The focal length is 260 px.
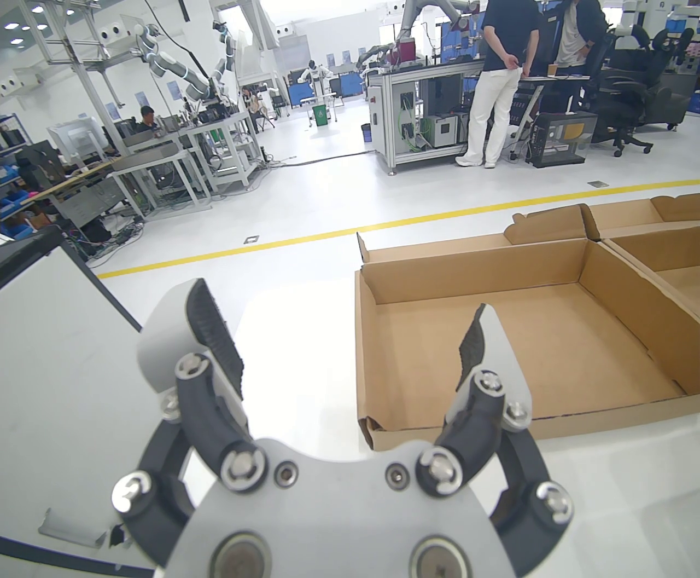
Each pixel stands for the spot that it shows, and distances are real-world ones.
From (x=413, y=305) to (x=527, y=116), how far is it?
3205 mm

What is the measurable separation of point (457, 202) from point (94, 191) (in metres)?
4.08

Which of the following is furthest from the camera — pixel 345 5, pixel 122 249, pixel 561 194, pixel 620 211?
pixel 345 5

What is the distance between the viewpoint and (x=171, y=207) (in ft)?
11.17

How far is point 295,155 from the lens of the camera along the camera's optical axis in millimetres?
4076

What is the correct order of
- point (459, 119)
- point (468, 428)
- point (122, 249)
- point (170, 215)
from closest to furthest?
1. point (468, 428)
2. point (459, 119)
3. point (122, 249)
4. point (170, 215)

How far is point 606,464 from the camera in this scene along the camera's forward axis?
20.0 centimetres

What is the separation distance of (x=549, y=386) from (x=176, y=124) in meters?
4.38

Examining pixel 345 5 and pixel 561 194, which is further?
pixel 345 5

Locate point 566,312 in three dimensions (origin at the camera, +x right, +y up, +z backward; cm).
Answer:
(29.1, -2.5, -32.5)

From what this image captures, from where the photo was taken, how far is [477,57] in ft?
7.62

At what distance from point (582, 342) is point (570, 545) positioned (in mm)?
208

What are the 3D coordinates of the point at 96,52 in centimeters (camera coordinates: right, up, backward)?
(-295.5, 289.5, -274.4)

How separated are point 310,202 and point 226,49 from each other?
2.58 meters

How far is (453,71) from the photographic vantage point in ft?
7.57

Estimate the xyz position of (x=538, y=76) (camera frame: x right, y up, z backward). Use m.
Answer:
(1.811, 1.979, -2.190)

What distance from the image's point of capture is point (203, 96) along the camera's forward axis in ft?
9.31

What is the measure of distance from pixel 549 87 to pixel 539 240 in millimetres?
3117

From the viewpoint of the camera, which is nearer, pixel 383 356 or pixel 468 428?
pixel 468 428

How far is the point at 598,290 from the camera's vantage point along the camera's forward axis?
1.060ft

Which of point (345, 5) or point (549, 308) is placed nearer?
point (549, 308)

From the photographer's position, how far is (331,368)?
1.118 ft

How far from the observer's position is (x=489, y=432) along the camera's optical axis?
69 millimetres
